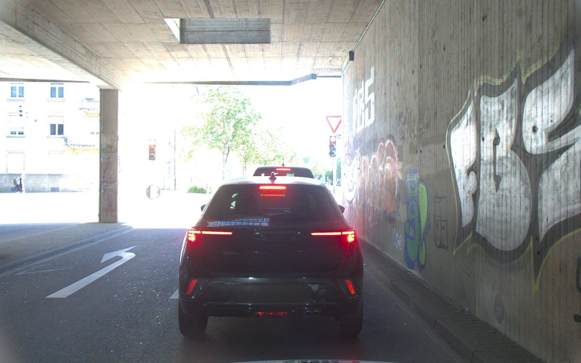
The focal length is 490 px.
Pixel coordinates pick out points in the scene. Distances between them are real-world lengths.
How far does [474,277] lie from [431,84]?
280cm

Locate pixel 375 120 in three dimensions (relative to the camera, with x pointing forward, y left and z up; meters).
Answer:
(10.84, -1.78, 1.23)

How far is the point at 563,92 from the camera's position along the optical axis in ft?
12.5

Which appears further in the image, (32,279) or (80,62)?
(80,62)

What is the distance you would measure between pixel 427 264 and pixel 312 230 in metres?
3.39

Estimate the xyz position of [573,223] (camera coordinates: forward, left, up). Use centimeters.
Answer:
(364, -208, -32)

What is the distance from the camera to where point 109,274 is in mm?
7770

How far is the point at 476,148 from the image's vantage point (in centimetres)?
542

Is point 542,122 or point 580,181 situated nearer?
point 580,181

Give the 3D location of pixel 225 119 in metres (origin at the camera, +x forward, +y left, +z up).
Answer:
(54.27, 7.71, 6.29)

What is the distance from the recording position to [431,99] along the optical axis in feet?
22.8

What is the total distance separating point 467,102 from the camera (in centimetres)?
568

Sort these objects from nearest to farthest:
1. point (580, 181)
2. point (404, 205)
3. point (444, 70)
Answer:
point (580, 181) < point (444, 70) < point (404, 205)

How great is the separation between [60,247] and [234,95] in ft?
150

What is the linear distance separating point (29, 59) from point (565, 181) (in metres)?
14.7

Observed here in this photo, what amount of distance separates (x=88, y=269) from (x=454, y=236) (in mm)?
5801

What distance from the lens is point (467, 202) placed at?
18.6 feet

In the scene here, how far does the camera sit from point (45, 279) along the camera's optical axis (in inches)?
291

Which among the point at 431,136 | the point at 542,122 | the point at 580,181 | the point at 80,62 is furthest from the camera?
the point at 80,62

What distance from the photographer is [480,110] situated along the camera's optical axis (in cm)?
536

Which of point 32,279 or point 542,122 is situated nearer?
point 542,122

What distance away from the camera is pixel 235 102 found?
5715cm

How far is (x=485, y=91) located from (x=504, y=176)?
3.21 ft
